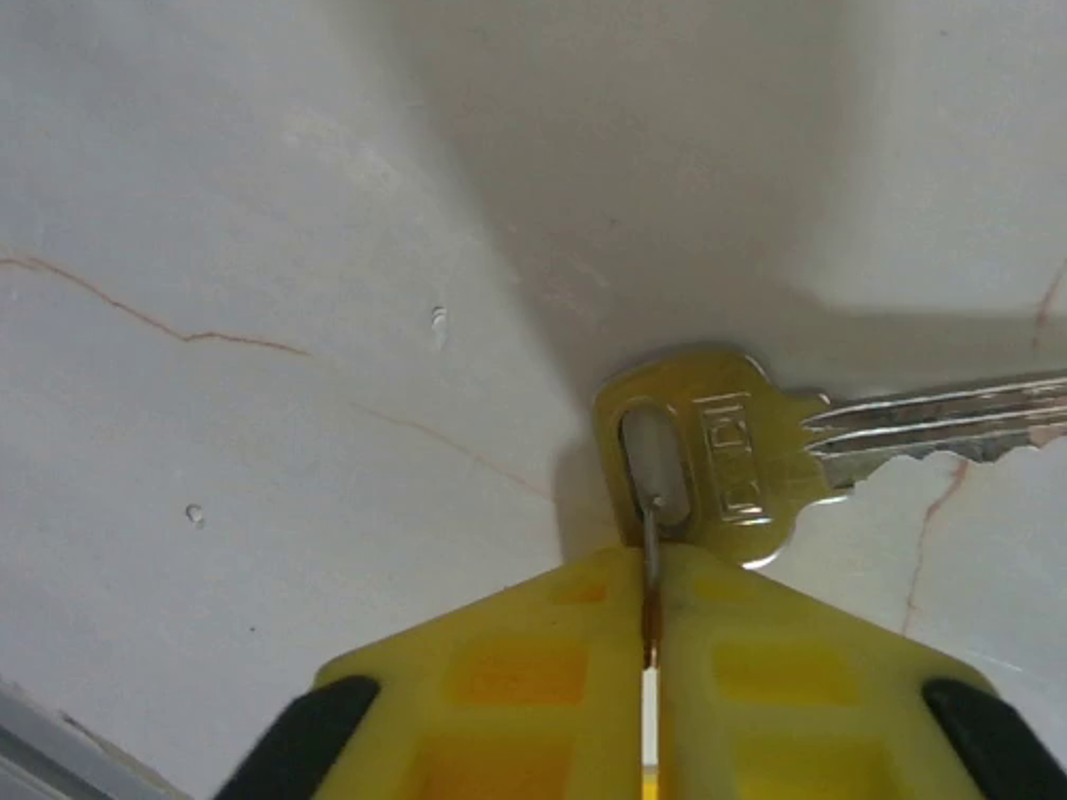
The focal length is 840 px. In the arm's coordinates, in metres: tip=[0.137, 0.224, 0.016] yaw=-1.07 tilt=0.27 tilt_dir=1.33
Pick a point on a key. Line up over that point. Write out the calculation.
Key: at (750, 458)
Spot straight below the gripper: (660, 561)
Offset right in the image ≈ 0.010 m
Offset up in the image ≈ 0.016 m
Image right, in the arm's axes = (cos(yaw), sin(yaw)) = (cos(-1.07), sin(-1.07)) = (0.480, -0.877)
Image up, in the arm's axes = (-sin(yaw), cos(yaw)) = (0.877, 0.480)
Move = offset right × image right + offset up × image up = 0.010 × (0.480, -0.877) + 0.016 × (0.877, 0.480) = (0.019, -0.001) m
Target = tip + move = (0.137, 0.224) + (0.019, -0.001) = (0.156, 0.223) m
Distance to move = √(0.019² + (-0.001)²) = 0.019 m
Lined up to begin with (within 0.02 m)? 0.019 < 0.02, so yes
